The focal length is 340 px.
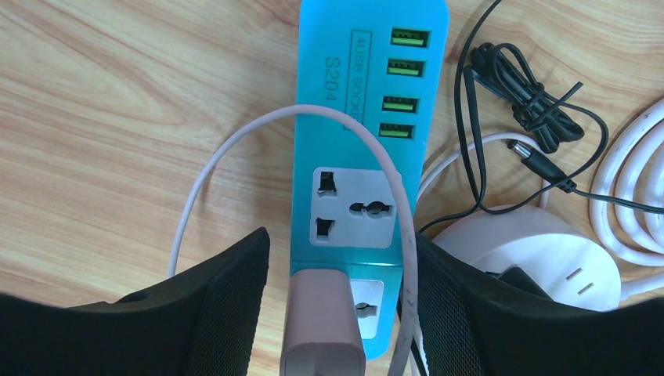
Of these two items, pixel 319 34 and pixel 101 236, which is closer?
pixel 319 34

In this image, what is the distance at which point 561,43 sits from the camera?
142 mm

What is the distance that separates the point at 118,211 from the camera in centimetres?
16.0

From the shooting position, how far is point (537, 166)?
0.511 ft

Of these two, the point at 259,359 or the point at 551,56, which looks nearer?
the point at 551,56

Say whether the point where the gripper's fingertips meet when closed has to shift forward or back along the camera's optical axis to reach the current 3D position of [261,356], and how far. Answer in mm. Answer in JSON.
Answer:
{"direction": "forward", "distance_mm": 50}

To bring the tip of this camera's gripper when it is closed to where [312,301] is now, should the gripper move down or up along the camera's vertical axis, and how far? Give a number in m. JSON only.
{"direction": "down", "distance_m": 0.020}

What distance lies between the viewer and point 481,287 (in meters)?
0.083

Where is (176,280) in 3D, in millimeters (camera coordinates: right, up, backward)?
(-43, -24, -89)

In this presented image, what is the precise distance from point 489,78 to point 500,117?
1.00 inches

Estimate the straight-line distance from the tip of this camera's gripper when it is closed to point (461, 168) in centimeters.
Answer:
6.8

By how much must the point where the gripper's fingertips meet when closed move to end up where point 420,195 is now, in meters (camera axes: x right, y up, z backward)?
(0.041, 0.017, -0.014)

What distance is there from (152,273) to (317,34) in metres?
0.146

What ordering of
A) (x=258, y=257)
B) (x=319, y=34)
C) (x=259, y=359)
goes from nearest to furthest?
(x=319, y=34)
(x=258, y=257)
(x=259, y=359)

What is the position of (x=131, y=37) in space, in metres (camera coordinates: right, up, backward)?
(-0.082, 0.061, -0.132)

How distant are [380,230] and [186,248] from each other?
0.101 m

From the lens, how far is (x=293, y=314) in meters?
0.115

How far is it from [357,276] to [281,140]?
67 mm

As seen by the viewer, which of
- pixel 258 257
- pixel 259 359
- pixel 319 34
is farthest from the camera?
pixel 259 359

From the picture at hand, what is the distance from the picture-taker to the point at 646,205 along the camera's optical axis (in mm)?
152

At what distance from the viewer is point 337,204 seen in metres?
0.124

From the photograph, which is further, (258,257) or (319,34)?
(258,257)

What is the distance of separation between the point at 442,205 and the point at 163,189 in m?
0.134

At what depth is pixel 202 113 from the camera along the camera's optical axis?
0.145 meters

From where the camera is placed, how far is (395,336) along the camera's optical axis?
0.647ft

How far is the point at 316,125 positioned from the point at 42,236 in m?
0.152

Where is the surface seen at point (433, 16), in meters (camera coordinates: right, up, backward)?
(0.029, 0.053, -0.102)
